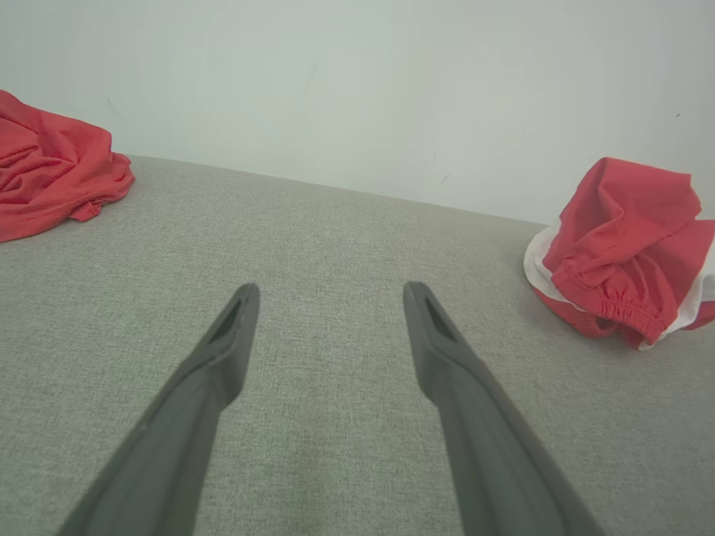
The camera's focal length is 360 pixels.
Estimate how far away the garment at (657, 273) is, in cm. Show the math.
Actual size ≈ 14.1 cm
Endpoints: (570, 201), (713, 319)
Size in the image = √((713 - 570)² + (319 - 201)²) = 185 px
Distance = focal length · actual size / size in the image = 360 · 14.1 / 185 = 27.4 cm
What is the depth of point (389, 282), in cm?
30.1
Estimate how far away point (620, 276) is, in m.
0.269
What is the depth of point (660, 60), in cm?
56.7
